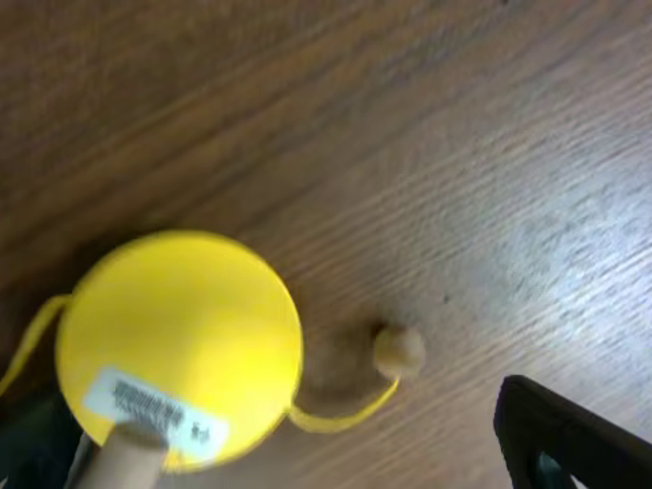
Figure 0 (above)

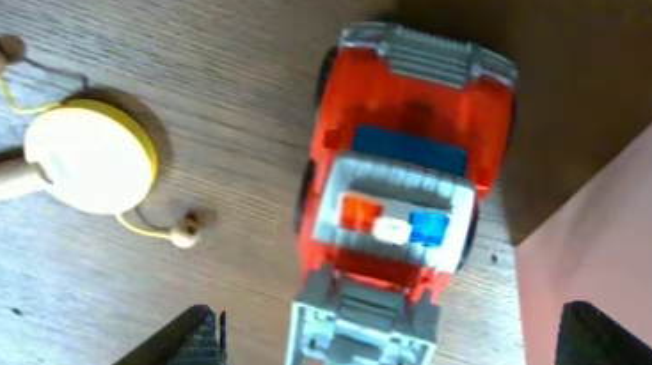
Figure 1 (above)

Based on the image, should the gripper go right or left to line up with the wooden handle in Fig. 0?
left

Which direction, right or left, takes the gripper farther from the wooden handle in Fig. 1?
right

